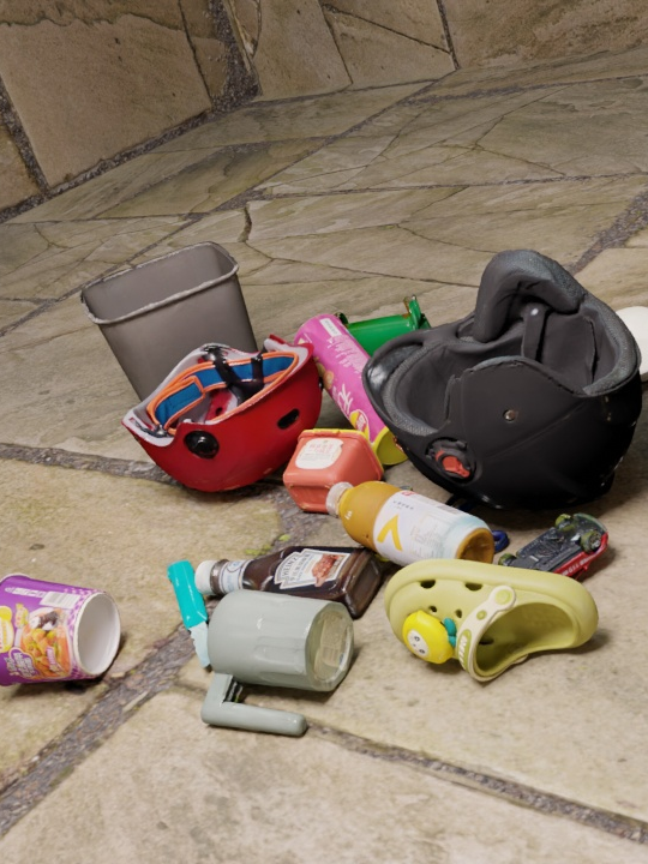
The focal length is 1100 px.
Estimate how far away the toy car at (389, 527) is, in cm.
112.4
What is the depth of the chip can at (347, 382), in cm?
131.6
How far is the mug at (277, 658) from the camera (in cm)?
96.5
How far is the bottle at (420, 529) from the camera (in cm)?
103.4
